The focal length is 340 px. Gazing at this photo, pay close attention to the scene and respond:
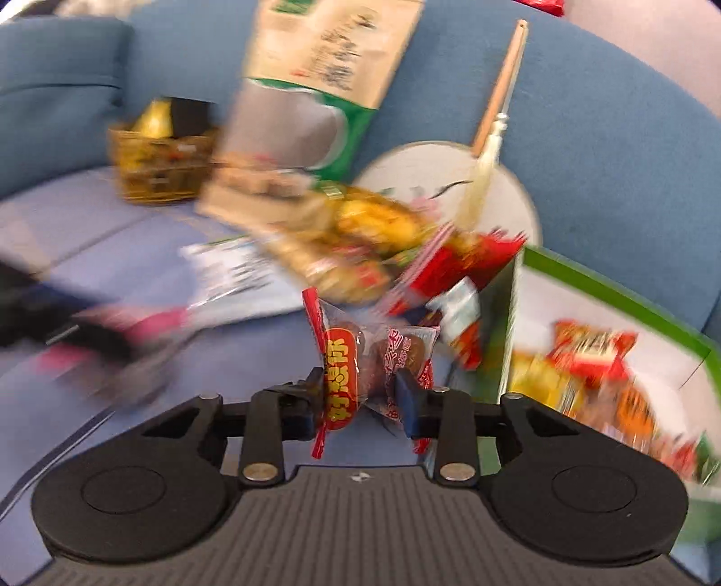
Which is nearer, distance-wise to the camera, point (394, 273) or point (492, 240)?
point (492, 240)

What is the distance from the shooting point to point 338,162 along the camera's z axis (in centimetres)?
29.2

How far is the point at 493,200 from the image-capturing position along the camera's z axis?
280mm

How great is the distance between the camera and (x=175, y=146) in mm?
279

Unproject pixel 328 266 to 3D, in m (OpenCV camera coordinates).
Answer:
(-0.023, -0.019, 0.220)

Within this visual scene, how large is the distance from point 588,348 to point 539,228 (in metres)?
0.123

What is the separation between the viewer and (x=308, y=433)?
0.295 feet

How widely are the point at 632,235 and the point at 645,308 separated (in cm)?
7.2

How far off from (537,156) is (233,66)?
0.378 m

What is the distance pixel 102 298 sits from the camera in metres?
0.189

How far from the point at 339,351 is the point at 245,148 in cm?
24.9

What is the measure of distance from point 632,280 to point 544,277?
105mm

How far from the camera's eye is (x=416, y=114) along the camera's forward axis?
0.290 m

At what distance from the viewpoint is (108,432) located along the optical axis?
12.4cm

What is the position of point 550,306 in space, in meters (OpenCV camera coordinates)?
(0.179, 0.011, 0.287)

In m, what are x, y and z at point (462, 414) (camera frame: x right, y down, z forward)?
(0.025, 0.030, 0.079)

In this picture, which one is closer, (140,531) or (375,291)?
(140,531)

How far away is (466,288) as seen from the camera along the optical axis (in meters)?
0.222

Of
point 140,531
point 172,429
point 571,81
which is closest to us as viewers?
point 140,531

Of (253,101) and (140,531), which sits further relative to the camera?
(253,101)

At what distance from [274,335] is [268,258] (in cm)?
5.2

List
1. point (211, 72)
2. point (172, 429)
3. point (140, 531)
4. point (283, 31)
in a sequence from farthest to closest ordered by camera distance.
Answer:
point (211, 72), point (283, 31), point (172, 429), point (140, 531)

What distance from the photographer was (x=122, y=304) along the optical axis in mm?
193
